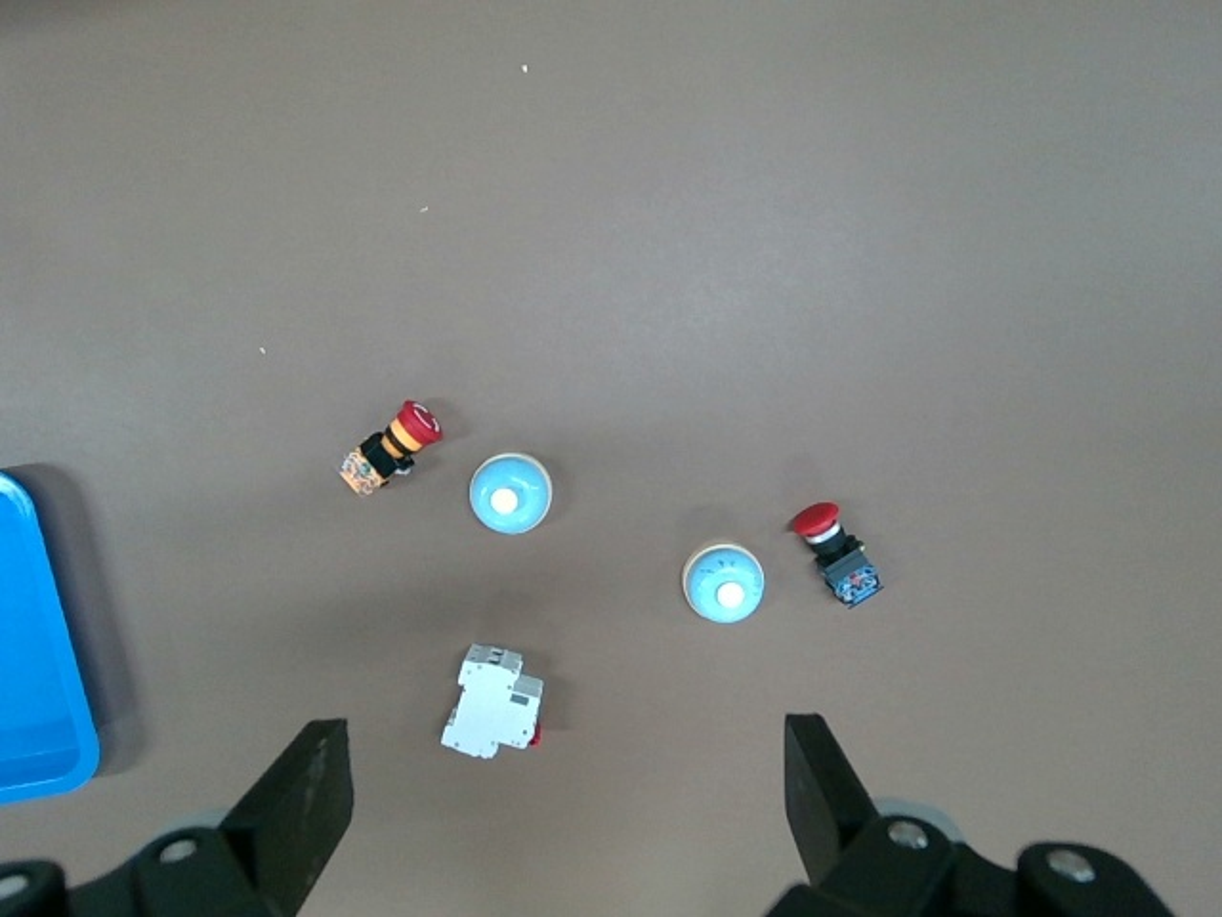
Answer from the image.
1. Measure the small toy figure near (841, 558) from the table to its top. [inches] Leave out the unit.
1.3
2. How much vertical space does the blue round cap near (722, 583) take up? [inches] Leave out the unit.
1.5
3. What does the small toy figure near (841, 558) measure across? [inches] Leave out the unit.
1.4
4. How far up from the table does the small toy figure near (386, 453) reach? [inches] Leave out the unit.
1.2
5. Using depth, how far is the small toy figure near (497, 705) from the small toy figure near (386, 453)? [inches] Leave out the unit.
8.4
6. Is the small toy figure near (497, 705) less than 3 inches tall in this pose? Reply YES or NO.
YES.
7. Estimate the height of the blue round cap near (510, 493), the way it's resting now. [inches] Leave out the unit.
1.5
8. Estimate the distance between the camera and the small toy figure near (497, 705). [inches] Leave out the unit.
22.7
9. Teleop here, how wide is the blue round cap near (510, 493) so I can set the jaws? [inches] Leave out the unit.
2.4
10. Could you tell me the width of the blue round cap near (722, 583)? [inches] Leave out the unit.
2.5
